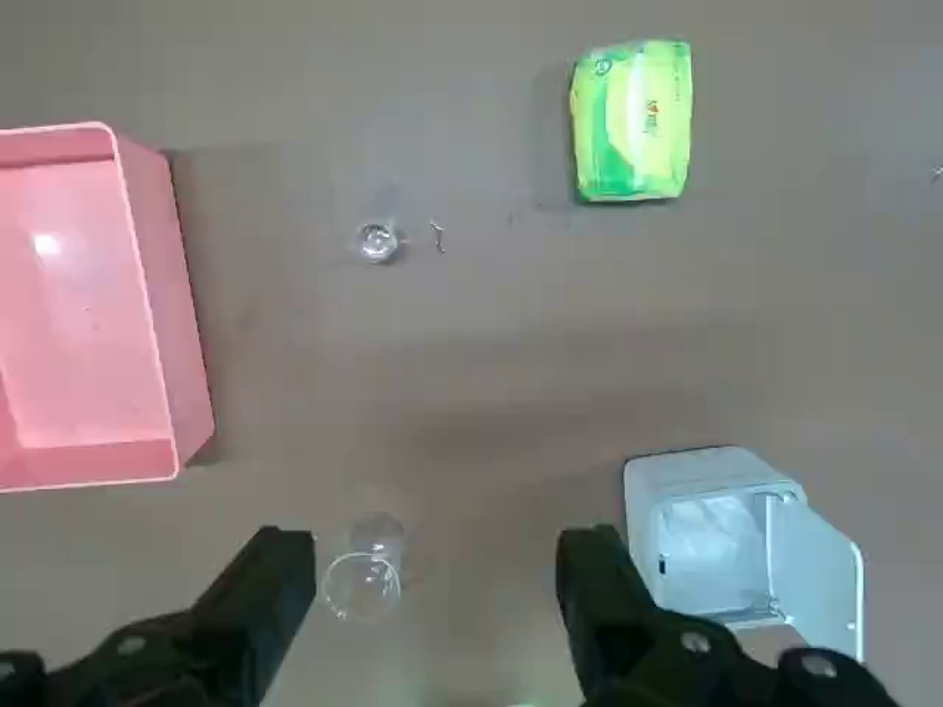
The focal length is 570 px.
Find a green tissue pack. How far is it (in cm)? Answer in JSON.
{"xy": [632, 121], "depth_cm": 50.9}
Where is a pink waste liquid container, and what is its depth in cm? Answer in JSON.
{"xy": [93, 310], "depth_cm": 59.9}
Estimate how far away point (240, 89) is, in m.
0.56
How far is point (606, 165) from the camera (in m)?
0.52
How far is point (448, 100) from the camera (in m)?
0.56
